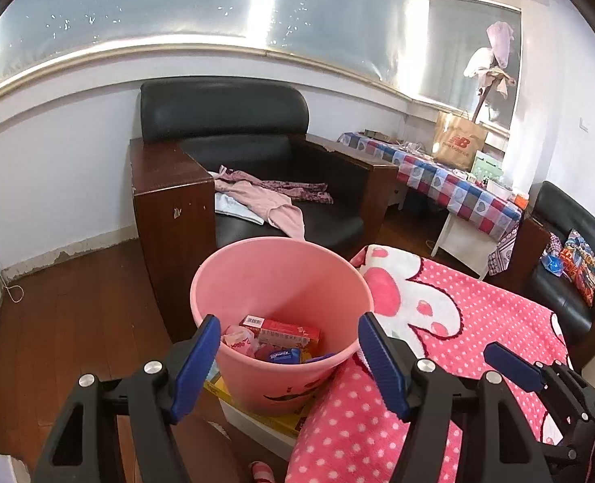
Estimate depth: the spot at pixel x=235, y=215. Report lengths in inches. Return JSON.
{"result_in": 28.6}
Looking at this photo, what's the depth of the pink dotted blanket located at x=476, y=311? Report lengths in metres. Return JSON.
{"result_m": 0.346}
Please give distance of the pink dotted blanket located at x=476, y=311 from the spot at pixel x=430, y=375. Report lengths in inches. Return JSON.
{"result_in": 15.6}
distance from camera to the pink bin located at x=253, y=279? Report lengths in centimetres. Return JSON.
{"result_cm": 39.9}
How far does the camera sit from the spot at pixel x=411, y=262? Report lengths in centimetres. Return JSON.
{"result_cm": 42.0}
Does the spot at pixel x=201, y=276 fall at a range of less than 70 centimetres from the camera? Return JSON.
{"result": true}
